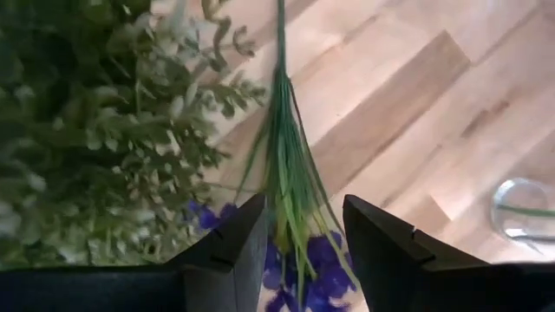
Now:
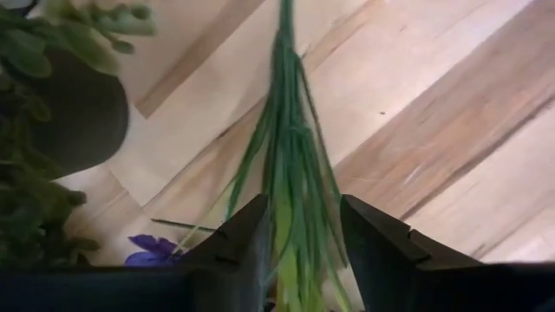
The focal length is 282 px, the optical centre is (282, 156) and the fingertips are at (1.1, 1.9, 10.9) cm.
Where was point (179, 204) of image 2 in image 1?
[209, 170]
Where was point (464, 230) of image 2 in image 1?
[383, 184]
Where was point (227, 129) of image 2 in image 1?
[243, 121]
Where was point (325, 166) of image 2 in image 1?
[305, 146]
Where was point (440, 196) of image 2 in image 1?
[370, 164]
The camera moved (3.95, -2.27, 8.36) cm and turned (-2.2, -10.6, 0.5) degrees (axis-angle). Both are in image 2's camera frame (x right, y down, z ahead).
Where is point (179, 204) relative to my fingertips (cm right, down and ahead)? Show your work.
Match in image 1: (209, 170)
Lens distortion: small
Without the rotation = (209, 170) rotated by (2.2, 10.6, -0.5) degrees = (263, 159)
Parallax in x = 263 - 179 = 84 px
Pixels from centre = 263 - 282 = -19 px
Depth = (focal length × move right - pixels from centre × move ahead) / parallax = (282 × 3.95 - (-19) × 8.36) / 84 = (1113.9 - (-158.84)) / 84 = 1272.74 / 84 = 15.2 cm
Right of the camera = (x - centre x) × depth / focal length = (179 - 282) × 15.2 / 282 = -5.6 cm
Down from the camera = (y - centre y) × depth / focal length = (204 - 156) × 15.2 / 282 = 2.6 cm
From the fingertips = (right, down, depth) - fingertips = (-5.6, 2.6, 15.2) - (1.1, 1.9, 10.9) = (-6.7, 0.7, 4.3) cm
Would closing now pinch that exact spot? no
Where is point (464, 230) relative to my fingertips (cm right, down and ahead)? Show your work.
Match in image 1: (383, 184)
Lens distortion: small
Without the rotation = (383, 184) rotated by (2.2, 10.6, -0.5) degrees = (447, 174)
Parallax in y = 174 - 230 = -56 px
Pixels from centre = 174 - 156 = 18 px
Depth = (focal length × move down - pixels from centre × move ahead) / parallax = (282 × (-2.27) - 18 × 8.36) / (-56) = (-640.14 - 150.48) / (-56) = -790.62 / (-56) = 14.1 cm
Right of the camera = (x - centre x) × depth / focal length = (464 - 282) × 14.1 / 282 = 9.1 cm
Down from the camera = (y - centre y) × depth / focal length = (230 - 156) × 14.1 / 282 = 3.7 cm
From the fingertips = (right, down, depth) - fingertips = (9.1, 3.7, 14.1) - (1.1, 1.9, 10.9) = (8.0, 1.8, 3.2) cm
Would closing now pinch that exact spot? no
